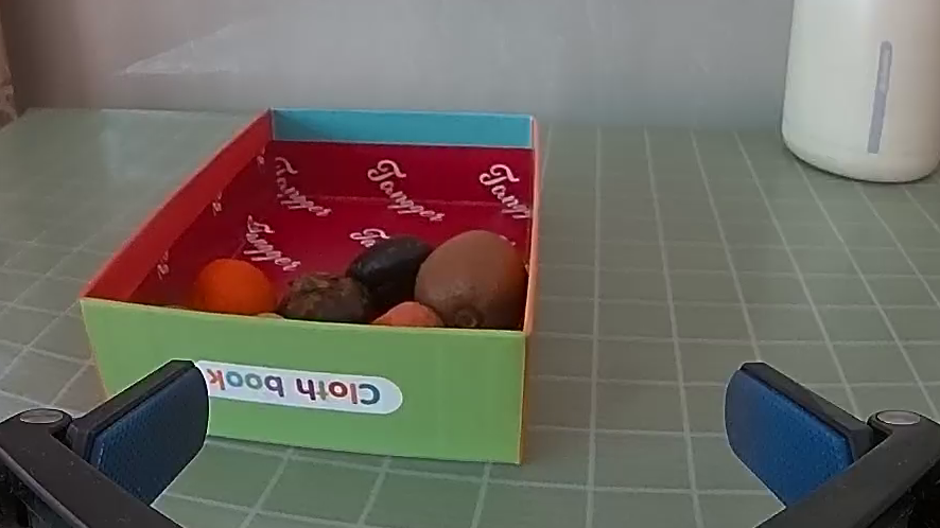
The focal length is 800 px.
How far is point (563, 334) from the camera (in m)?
0.36
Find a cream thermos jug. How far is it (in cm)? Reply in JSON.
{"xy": [873, 40], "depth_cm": 47.7}
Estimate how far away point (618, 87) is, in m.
0.65
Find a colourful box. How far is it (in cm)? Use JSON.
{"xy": [301, 189], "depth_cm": 49.5}
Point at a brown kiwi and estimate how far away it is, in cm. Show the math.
Pixel: (472, 280)
Edge pixels: (417, 277), (527, 281)
Apparent size = √((527 - 417)² + (281 - 277)²) = 110 px
Actual size ≈ 4.5 cm
Depth = focal length × actual size / apparent size = 800 × 4.5 / 110 = 32.7 cm
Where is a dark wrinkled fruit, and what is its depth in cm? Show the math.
Pixel: (313, 295)
Edge pixels: (284, 296), (368, 300)
Apparent size = √((368 - 284)² + (300 - 296)²) = 84 px
Actual size ≈ 3.7 cm
Depth = focal length × actual size / apparent size = 800 × 3.7 / 84 = 35.2 cm
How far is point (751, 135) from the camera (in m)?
0.61
